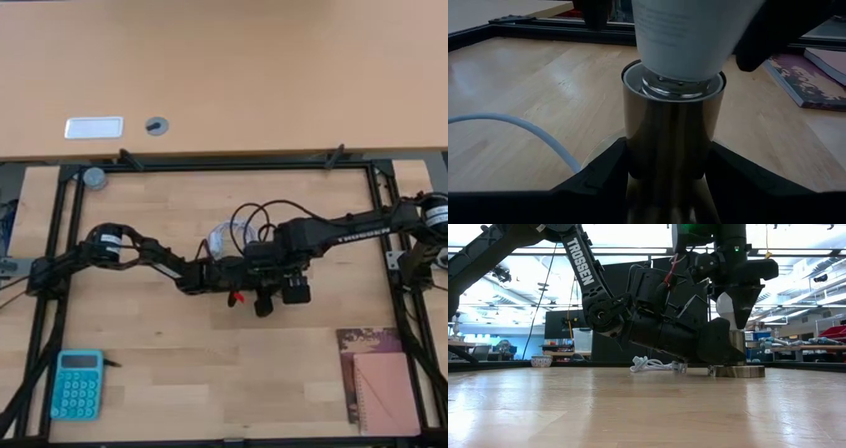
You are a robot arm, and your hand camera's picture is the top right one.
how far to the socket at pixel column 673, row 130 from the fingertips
Approximately 4.0 cm.
